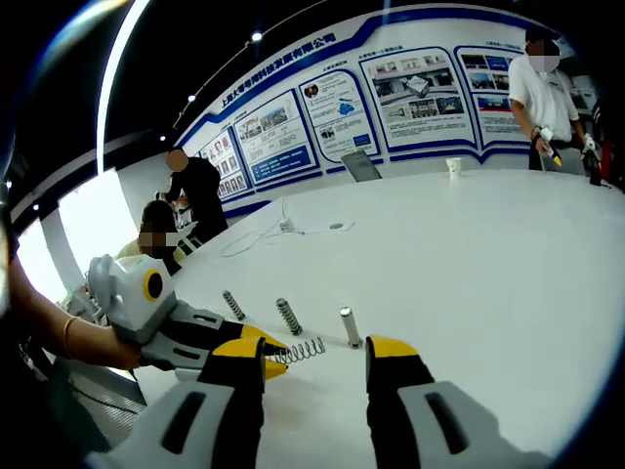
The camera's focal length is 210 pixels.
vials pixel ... not in view
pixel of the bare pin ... (x=350, y=327)
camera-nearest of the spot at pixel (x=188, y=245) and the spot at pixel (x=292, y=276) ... the spot at pixel (x=292, y=276)
